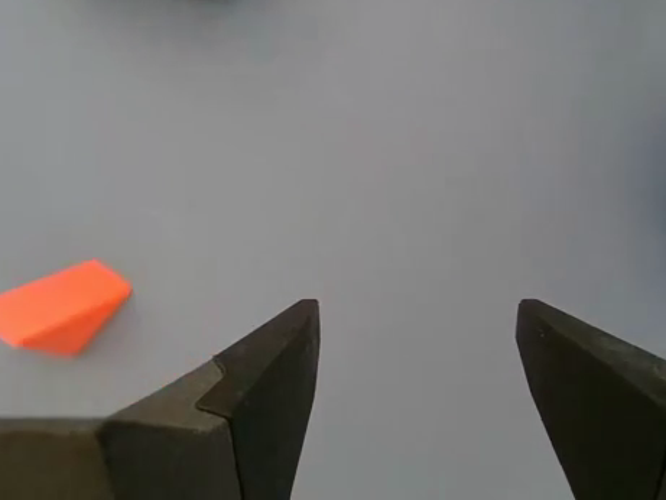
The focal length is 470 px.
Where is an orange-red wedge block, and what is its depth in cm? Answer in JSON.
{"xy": [52, 307], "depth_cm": 20.4}
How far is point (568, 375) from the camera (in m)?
0.082
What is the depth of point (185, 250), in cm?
24.8
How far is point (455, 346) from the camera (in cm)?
23.8
